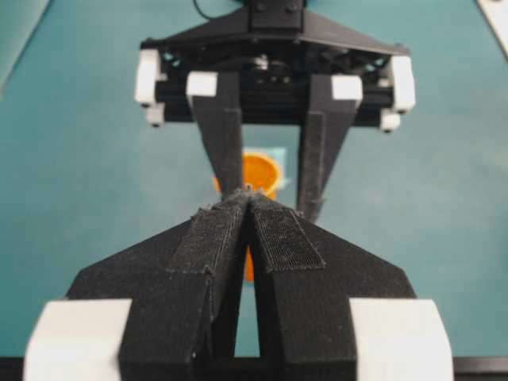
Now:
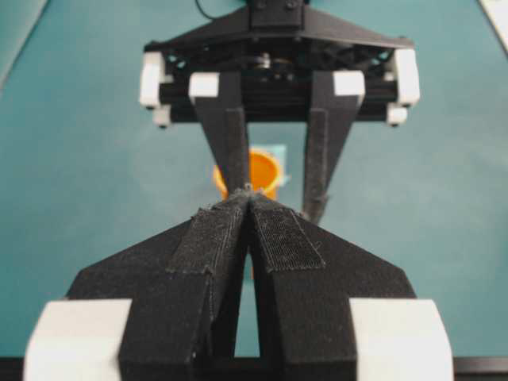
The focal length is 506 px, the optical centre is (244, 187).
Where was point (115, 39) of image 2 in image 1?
[114, 41]
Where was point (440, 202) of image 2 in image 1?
[438, 204]
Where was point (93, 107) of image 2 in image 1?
[92, 109]
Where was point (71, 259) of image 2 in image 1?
[71, 261]
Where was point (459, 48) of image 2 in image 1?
[456, 53]
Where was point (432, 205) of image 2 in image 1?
[431, 207]
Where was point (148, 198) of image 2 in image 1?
[147, 200]
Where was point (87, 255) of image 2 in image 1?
[87, 257]
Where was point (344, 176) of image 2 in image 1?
[342, 179]
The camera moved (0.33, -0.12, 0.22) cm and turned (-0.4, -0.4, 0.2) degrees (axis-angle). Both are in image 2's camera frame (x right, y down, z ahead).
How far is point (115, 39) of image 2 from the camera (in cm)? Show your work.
Match in image 1: (114, 41)
Lens distortion: small
Without the rotation = (114, 41) rotated by (0.4, 0.4, -0.2) degrees = (117, 38)
Parallax in x = 117 - 115 = 2 px, too small to triangulate
Estimated depth ~ 73.5 cm
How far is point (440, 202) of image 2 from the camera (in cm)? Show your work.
Match in image 1: (438, 204)
Lens distortion: small
Without the rotation = (438, 204) rotated by (0.4, 0.4, -0.2) degrees = (442, 200)
Parallax in x = 442 - 440 = 2 px, too small to triangulate
Estimated depth ~ 49.0 cm
